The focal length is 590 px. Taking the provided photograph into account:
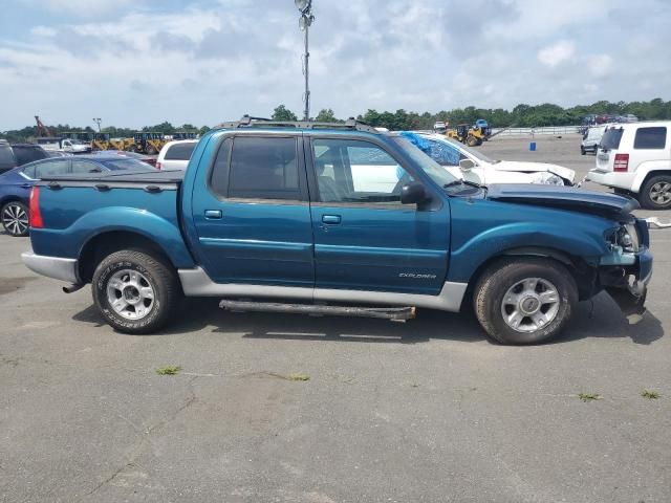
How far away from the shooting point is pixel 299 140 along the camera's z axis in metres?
5.06

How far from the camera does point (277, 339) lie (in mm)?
5215

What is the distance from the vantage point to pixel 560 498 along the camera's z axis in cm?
294

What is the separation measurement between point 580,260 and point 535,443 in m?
2.02

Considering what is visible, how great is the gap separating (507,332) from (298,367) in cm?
176

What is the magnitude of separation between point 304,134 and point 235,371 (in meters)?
2.07

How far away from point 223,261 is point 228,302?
356 mm

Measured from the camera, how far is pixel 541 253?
190 inches

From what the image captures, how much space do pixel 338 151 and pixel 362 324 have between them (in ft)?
5.37

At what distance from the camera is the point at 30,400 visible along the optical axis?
161 inches

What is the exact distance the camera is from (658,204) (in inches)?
494

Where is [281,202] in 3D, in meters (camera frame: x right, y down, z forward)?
(-0.46, -0.41, 4.97)

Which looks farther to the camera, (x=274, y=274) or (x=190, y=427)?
(x=274, y=274)

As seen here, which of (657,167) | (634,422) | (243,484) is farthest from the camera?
(657,167)

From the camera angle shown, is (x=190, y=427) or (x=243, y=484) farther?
(x=190, y=427)

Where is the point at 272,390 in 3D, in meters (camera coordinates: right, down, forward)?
(-0.45, 0.99, 4.21)

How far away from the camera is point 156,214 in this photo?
5.14m

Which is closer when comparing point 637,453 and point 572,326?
point 637,453

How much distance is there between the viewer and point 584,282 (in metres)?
5.07

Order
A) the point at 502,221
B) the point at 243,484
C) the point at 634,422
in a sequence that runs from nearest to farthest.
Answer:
the point at 243,484 → the point at 634,422 → the point at 502,221

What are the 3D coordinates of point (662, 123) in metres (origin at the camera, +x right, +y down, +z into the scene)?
(6.93, -2.73, 12.52)

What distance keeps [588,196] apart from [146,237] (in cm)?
383

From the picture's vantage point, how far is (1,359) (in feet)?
15.8
